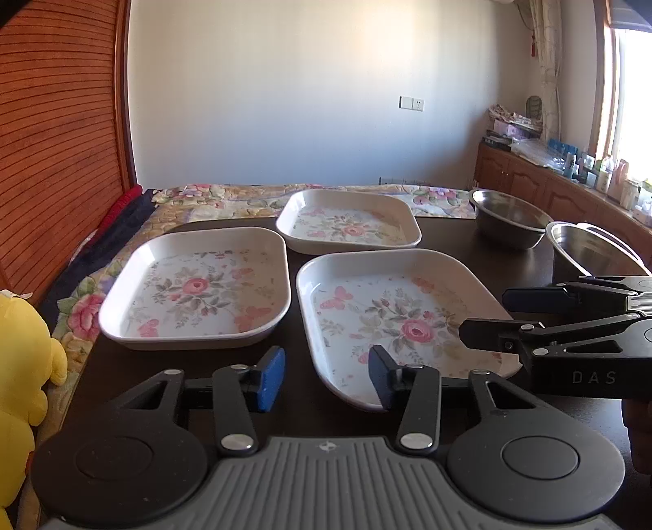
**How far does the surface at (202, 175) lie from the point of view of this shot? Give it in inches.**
72.4in

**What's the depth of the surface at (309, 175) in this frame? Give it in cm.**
194.9cm

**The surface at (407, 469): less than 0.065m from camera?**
yes

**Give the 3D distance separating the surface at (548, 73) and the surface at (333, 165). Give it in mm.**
1696mm

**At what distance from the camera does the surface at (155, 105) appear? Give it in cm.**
149.4cm

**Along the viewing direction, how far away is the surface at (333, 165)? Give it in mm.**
1927mm

